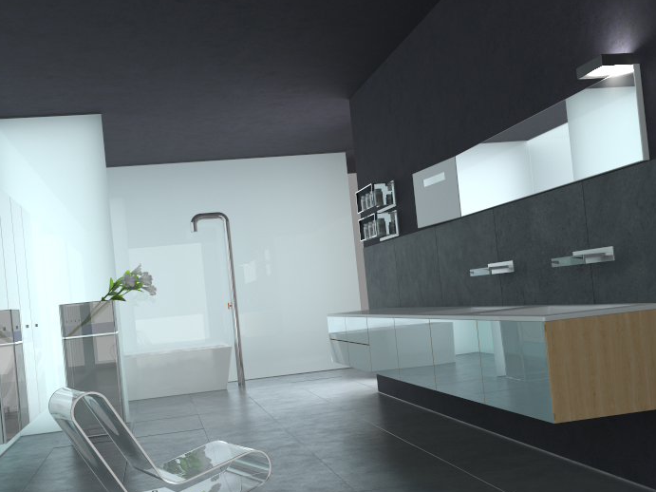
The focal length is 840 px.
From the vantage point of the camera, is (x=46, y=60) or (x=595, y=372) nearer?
(x=595, y=372)

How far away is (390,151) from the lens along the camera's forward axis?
30.7 ft

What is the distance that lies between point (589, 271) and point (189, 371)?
8.66m

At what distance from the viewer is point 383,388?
10505 mm

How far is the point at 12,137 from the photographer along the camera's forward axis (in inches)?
397

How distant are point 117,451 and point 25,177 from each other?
3.79m

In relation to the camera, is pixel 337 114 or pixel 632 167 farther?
pixel 337 114

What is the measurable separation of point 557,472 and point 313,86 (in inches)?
236

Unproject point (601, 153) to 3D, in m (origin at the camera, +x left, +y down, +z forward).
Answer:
(-1.62, -0.55, 5.02)

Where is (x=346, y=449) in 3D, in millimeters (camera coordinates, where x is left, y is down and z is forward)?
(-151, 1708, 6996)

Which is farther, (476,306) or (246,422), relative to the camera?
(246,422)

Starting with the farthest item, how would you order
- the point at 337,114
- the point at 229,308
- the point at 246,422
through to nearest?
the point at 229,308 → the point at 337,114 → the point at 246,422

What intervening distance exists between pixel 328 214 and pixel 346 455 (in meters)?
8.31

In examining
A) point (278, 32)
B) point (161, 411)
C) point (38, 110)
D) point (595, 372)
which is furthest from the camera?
point (161, 411)

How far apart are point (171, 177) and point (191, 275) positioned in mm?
1697

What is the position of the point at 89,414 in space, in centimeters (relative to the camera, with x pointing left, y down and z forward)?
(264, 187, 926)

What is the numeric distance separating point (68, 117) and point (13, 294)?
122 inches

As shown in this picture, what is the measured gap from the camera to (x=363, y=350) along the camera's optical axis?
8.24m

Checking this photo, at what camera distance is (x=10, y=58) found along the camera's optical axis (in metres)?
7.91

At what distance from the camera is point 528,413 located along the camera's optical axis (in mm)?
4627

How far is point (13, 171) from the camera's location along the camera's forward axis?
10056mm

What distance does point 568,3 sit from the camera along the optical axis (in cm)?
535

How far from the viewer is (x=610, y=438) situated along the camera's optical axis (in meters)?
5.23
